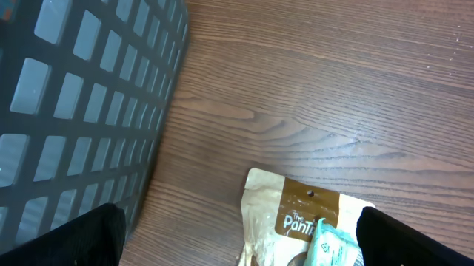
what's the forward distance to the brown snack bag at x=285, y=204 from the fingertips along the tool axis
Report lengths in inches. Roughly 5.6 in ahead of the tips.
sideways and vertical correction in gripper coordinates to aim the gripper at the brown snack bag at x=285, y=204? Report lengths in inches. Move the gripper 2.2 in to the right and 4.8 in down.
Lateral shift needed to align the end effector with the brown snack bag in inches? Just about 2.2 in to the right.
